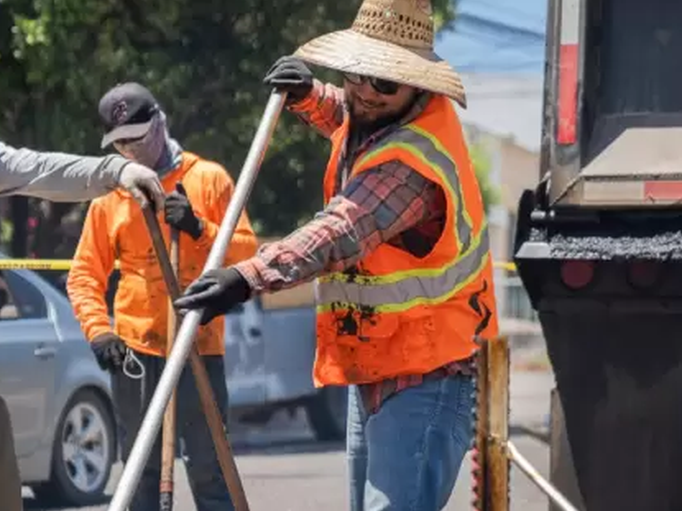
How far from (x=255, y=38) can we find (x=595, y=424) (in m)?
15.3

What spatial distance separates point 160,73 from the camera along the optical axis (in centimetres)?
2037

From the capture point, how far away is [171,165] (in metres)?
7.59

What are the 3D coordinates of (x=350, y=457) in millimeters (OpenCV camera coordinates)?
(25, 526, 5561)

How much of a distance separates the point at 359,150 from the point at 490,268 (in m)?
0.46

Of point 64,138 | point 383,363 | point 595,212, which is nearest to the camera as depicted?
point 383,363

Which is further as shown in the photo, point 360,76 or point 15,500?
point 15,500

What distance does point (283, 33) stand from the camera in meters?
21.7

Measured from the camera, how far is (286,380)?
16564 millimetres

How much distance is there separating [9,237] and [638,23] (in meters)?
22.7

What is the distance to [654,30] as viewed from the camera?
6231mm

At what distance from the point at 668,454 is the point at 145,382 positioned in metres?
2.01

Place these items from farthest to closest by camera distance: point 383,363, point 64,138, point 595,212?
point 64,138 > point 595,212 > point 383,363

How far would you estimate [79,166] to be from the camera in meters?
6.62

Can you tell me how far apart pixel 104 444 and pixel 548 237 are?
6.77 meters

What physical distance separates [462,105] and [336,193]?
1.33 feet

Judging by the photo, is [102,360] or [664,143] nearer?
[664,143]

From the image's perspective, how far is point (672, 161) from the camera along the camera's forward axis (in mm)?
6132

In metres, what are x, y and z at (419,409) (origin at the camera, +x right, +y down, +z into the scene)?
(0.20, 0.38, 5.29)

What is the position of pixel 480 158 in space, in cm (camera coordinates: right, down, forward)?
(469, -326, 7199)

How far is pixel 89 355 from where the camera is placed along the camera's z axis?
12.2 meters

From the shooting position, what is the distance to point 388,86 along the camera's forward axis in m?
5.36
